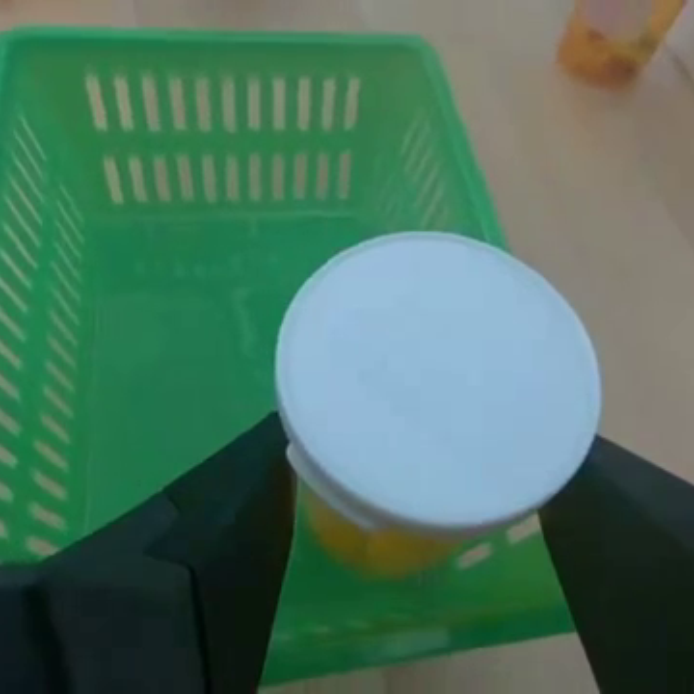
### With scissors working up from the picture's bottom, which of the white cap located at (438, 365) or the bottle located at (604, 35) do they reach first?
the white cap

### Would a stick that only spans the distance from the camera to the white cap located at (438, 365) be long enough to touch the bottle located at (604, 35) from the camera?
no

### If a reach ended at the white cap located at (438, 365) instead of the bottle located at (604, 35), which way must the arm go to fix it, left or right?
right

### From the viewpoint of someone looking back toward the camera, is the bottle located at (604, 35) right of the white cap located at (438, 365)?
no

